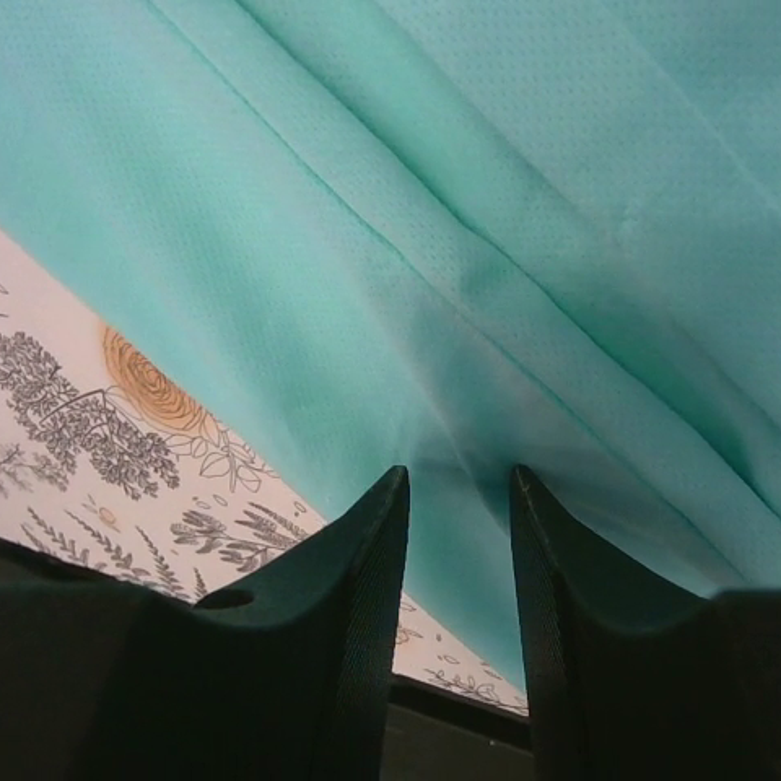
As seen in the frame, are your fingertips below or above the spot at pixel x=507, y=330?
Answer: Below
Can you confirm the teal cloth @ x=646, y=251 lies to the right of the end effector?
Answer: Yes
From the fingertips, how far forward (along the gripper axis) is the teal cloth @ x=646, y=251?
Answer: Approx. 8 mm
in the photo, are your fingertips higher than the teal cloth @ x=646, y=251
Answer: No
